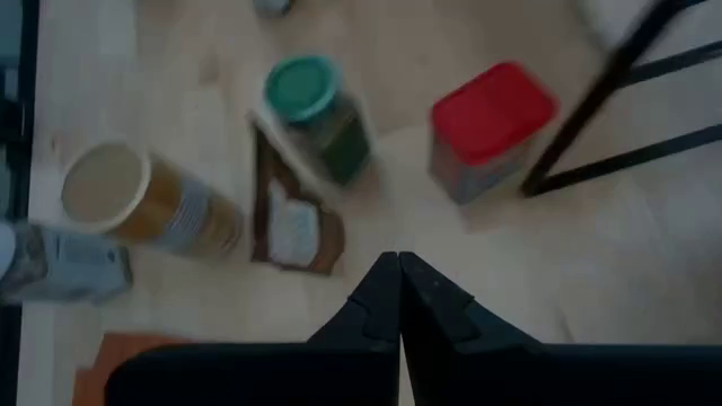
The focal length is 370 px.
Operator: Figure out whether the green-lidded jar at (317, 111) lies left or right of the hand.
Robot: left
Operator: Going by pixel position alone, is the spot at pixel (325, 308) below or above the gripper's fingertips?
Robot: below
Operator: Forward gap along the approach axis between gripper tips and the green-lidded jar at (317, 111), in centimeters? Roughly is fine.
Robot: 11cm
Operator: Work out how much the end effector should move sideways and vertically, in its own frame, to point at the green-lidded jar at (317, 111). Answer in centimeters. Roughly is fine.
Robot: 4cm to the left, 3cm up
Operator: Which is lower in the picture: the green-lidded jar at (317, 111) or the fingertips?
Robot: the fingertips
